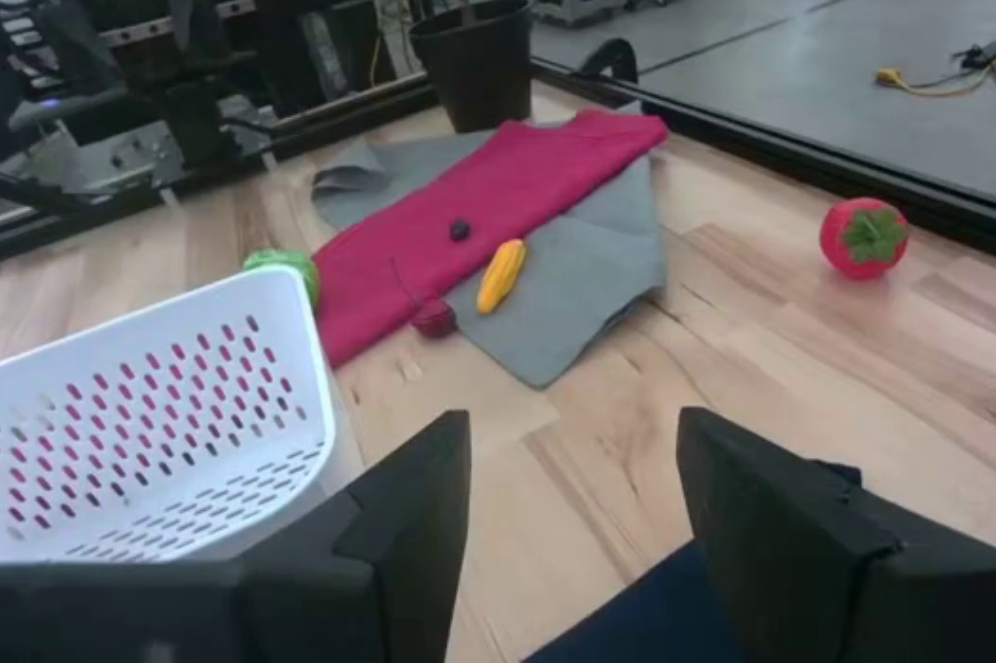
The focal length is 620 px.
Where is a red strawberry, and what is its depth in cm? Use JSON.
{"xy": [866, 230], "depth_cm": 29.3}
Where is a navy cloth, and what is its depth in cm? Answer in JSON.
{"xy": [659, 624], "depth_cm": 19.0}
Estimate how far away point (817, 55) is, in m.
3.007
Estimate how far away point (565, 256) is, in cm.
37.9
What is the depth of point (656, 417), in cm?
27.0
